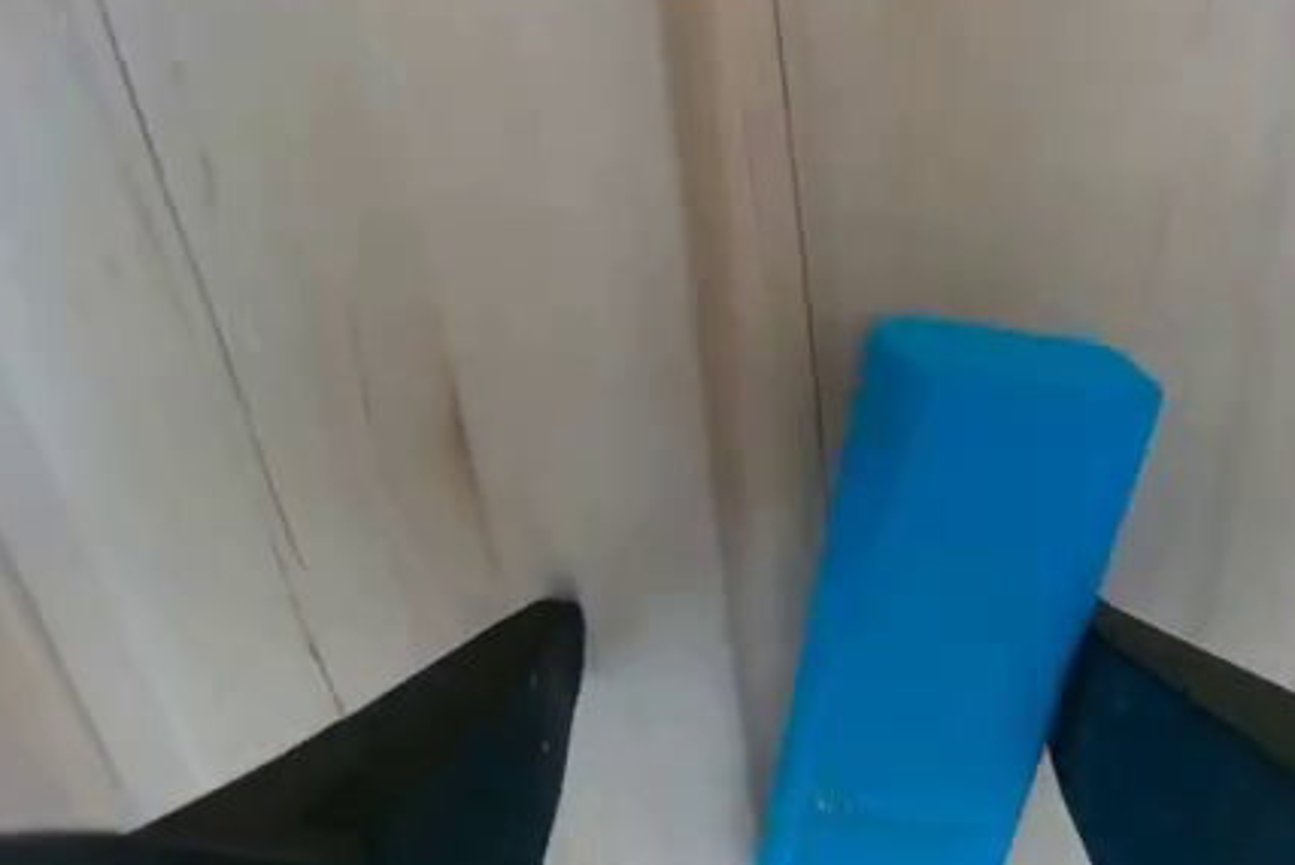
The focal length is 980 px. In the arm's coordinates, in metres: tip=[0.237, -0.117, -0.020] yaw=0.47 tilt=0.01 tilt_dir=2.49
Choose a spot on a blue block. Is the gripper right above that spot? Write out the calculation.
Blue block: pixel (1005, 417)
Where the gripper would land: (803, 635)
Error right in the picture: about 0.014 m
Error up in the picture: about 0.031 m
Picture right, in the arm's axes = (cos(yaw), sin(yaw)) = (cos(0.47), sin(0.47)) = (0.892, 0.453)
Picture up, in the arm's axes = (-sin(yaw), cos(yaw)) = (-0.453, 0.892)
Move = error right * picture right + error up * picture up = 0.014 * (0.892, 0.453) + 0.031 * (-0.453, 0.892) = (-0.002, 0.034) m
Goal = tip + move = (0.237, -0.117) + (-0.002, 0.034) = (0.235, -0.083) m
Length of the move = sqrt((-0.002)^2 + 0.034^2) = 0.034 m
Lined up (within 0.02 m)? 0.034 >= 0.02, so no
